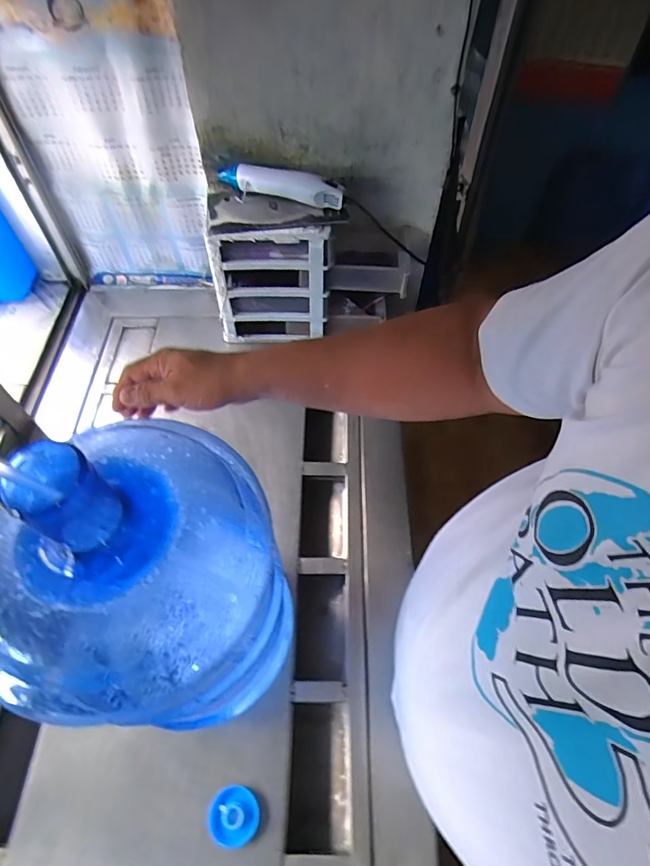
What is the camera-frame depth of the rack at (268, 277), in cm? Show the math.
Edge pixels: (211, 273), (330, 273)
True span across the line of sight ≈ 22.2 cm
Span in pixels = 330 - 211 = 119 px
Focal length ≈ 480 px
Depth = focal length · true span / span in pixels = 480 · 22.2 / 119 = 89.5 cm
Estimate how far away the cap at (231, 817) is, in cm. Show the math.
Edge pixels: (234, 784), (234, 850)
True span across the line of sight ≈ 7.9 cm
Span in pixels = 850 - 784 = 66 px
Depth = focal length · true span / span in pixels = 480 · 7.9 / 66 = 57.5 cm
